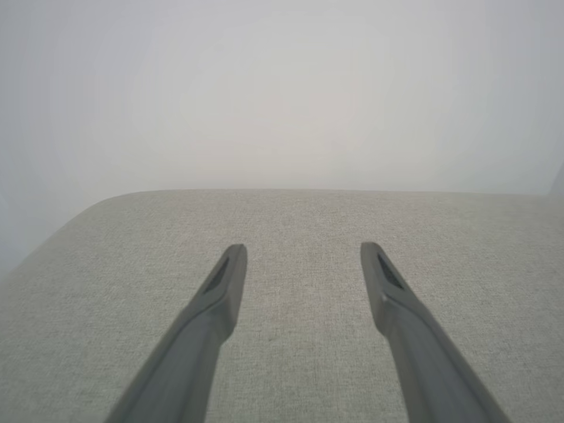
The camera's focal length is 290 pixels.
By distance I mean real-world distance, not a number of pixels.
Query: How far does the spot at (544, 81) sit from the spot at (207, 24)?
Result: ~714 millimetres
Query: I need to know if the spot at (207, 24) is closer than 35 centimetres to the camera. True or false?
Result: false
